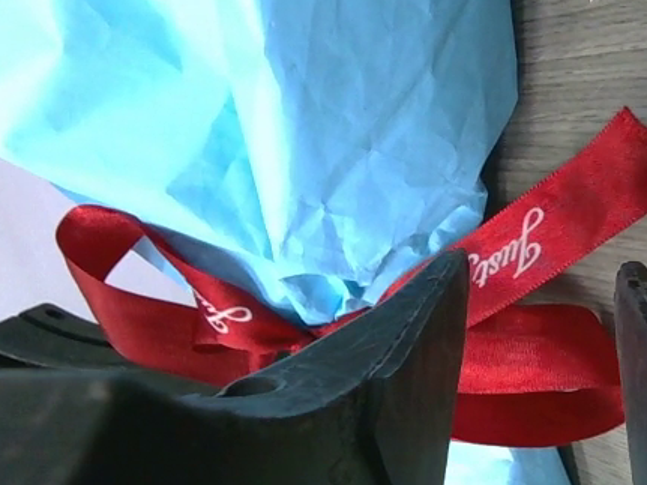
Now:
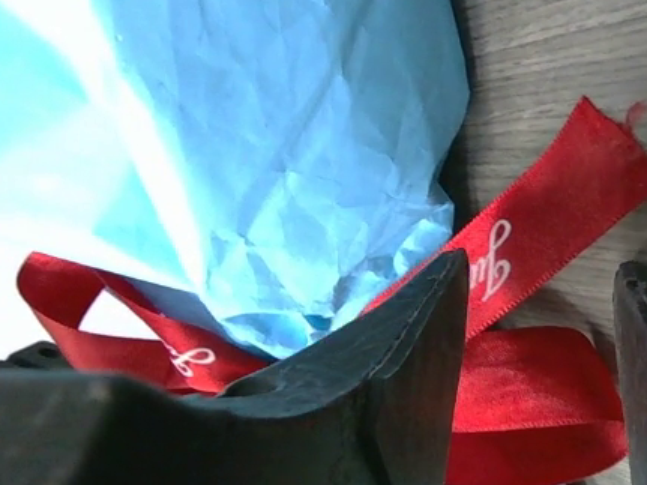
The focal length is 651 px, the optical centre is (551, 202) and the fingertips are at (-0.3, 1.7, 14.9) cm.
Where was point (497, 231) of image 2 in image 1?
[530, 218]
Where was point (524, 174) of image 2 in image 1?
[559, 170]
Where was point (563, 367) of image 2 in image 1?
[570, 339]
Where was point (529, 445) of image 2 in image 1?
[534, 407]
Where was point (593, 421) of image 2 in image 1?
[595, 386]
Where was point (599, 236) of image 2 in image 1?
[627, 226]
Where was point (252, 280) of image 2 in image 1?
[321, 243]
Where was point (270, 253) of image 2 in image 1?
[342, 220]
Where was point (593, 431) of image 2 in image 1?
[595, 396]
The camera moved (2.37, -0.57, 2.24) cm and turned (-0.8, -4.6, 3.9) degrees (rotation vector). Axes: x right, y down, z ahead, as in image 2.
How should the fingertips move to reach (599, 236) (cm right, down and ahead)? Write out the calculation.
Same point in image 1: (627, 226)
Lens distortion: small
Without the rotation = (627, 226) rotated by (0.8, 4.6, -3.9) degrees = (682, 210)
Disparity in x = 682 - 599 = 83 px
Pixels from centre = 682 - 551 = 131 px
Depth = (focal length * move right - pixels from centre * move ahead) / disparity = (651 * 2.37 - 131 * 2.24) / 83 = (1542.87 - 293.44) / 83 = 1249.43 / 83 = 15.1 cm
Right of the camera = (x - centre x) * depth / focal length = (599 - 551) * 15.1 / 651 = 1.1 cm
Down from the camera = (y - centre y) * depth / focal length = (236 - 202) * 15.1 / 651 = 0.8 cm
Offset = (right, down, depth) - fingertips = (1.1, 0.8, 15.1) - (-0.3, 1.7, 14.9) = (1.4, -0.9, 0.2) cm
Would the fingertips close on that exact spot? maybe
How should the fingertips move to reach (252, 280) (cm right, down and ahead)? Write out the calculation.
Same point in image 1: (321, 243)
Lens distortion: small
Without the rotation = (321, 243) rotated by (0.8, 4.6, -3.9) degrees = (381, 246)
Disparity in x = 381 - 252 = 129 px
Pixels from centre = 381 - 551 = -170 px
Depth = (focal length * move right - pixels from centre * move ahead) / disparity = (651 * 2.37 - (-170) * 2.24) / 129 = (1542.87 - (-380.8)) / 129 = 1923.67 / 129 = 14.9 cm
Right of the camera = (x - centre x) * depth / focal length = (252 - 551) * 14.9 / 651 = -6.8 cm
Down from the camera = (y - centre y) * depth / focal length = (280 - 202) * 14.9 / 651 = 1.8 cm
Offset = (right, down, depth) - fingertips = (-6.8, 1.8, 14.9) - (-0.3, 1.7, 14.9) = (-6.5, 0.1, 0.0) cm
Would the fingertips close on that exact spot? no
